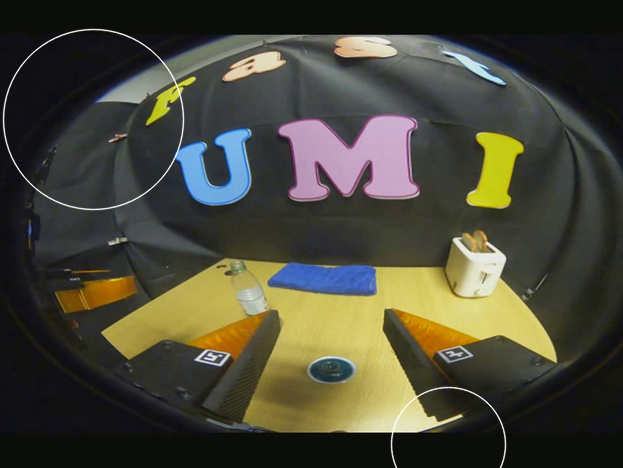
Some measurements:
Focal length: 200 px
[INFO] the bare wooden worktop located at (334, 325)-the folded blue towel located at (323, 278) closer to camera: bare wooden worktop
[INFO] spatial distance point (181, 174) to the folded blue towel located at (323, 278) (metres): 0.698
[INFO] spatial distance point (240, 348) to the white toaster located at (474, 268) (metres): 0.553
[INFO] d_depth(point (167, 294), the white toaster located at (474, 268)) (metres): 0.193
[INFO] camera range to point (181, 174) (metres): 0.585
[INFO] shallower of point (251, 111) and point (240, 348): point (240, 348)
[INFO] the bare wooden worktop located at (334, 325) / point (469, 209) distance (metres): 0.563
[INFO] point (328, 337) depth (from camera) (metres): 0.398
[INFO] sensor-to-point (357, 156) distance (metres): 0.454
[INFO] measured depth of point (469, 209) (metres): 0.450
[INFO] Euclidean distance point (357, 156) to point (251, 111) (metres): 0.344
